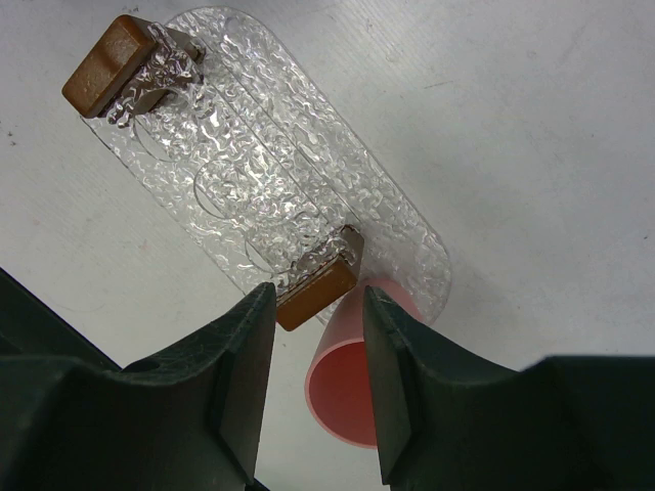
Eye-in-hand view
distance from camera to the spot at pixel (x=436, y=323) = 12.9 inches
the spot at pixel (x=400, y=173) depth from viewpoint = 11.4 inches
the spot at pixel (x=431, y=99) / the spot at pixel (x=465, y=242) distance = 4.2 inches
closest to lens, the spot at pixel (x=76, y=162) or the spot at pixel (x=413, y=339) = The spot at pixel (x=413, y=339)
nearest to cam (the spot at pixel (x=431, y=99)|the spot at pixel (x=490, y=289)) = The spot at pixel (x=431, y=99)
